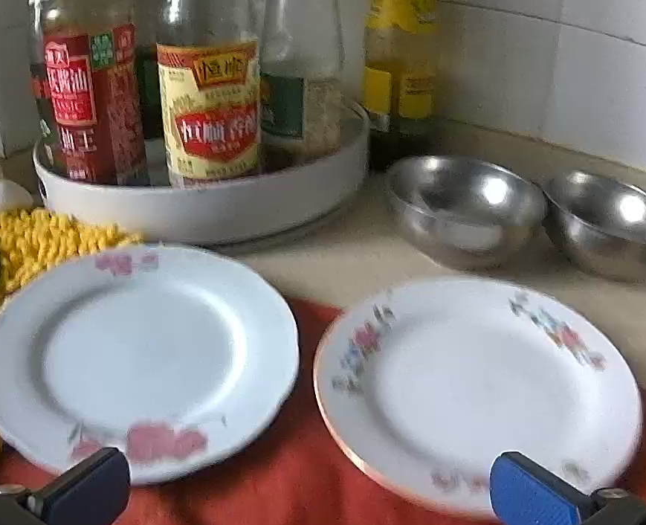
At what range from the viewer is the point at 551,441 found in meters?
0.232

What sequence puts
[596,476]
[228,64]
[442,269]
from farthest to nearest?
[442,269]
[228,64]
[596,476]

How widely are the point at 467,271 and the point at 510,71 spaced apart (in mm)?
236

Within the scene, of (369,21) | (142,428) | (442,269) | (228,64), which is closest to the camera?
(142,428)

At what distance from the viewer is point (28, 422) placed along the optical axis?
22.8cm

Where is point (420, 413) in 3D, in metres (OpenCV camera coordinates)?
(0.046, 0.071, 0.253)

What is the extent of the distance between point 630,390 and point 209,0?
12.20 inches

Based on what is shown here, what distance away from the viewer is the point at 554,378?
0.271 metres

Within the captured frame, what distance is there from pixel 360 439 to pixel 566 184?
287 mm

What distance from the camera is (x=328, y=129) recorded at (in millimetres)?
386

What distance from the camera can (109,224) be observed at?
14.01 inches

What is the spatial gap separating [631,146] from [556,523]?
0.476 meters

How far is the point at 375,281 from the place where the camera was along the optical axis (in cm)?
35.9

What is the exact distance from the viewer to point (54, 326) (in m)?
0.297

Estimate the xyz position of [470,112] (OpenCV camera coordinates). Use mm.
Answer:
(144, -149, 521)

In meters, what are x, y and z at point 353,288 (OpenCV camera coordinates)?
(0.019, 0.017, 0.351)

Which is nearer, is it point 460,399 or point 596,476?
point 596,476

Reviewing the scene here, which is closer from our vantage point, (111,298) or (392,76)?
(111,298)

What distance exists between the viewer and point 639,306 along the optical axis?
34.2 centimetres

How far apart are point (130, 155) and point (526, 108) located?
0.359m

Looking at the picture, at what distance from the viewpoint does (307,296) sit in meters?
0.343

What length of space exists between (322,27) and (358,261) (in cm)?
16.3

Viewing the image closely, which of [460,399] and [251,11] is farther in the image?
[251,11]
